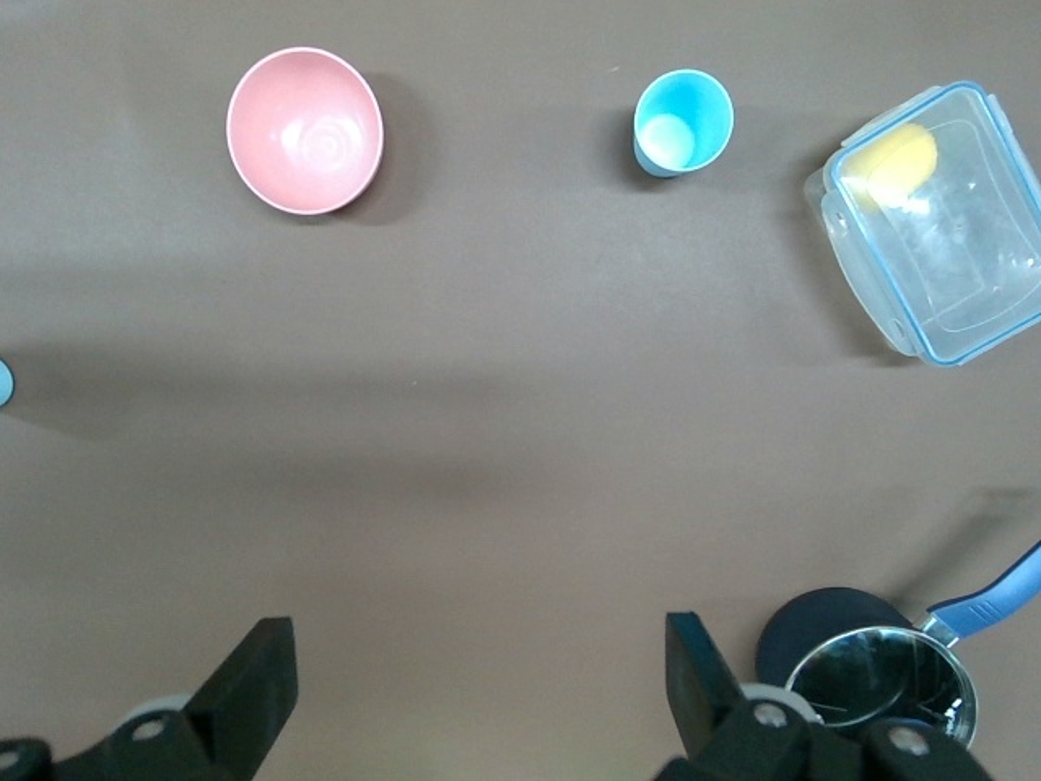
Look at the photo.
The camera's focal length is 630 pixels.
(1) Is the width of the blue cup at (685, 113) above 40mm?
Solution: Yes
